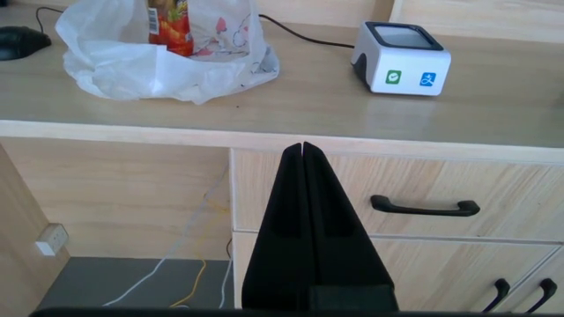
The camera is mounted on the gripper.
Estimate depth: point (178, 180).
It's 91.0 cm away.
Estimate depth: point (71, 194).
It's 94.6 cm away.
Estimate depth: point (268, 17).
It's 60.6 cm away.
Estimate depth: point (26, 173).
It's 88.8 cm away.
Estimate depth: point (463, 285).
It's 48.2 cm away.
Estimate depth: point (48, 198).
It's 95.6 cm away.
